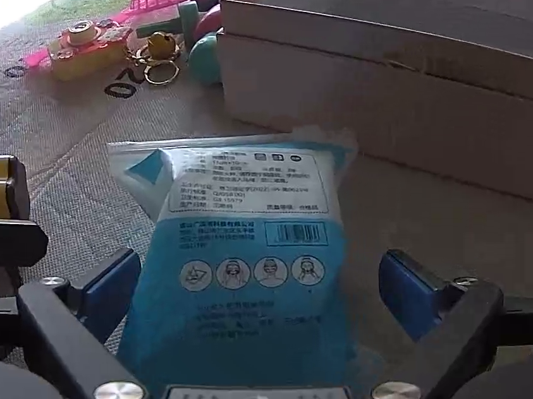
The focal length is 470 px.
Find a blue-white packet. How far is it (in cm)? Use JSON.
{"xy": [236, 300], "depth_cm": 11.5}
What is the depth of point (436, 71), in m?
0.178
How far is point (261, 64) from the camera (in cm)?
21.9
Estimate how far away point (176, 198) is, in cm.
13.9
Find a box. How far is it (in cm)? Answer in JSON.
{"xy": [471, 55], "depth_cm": 16.7}
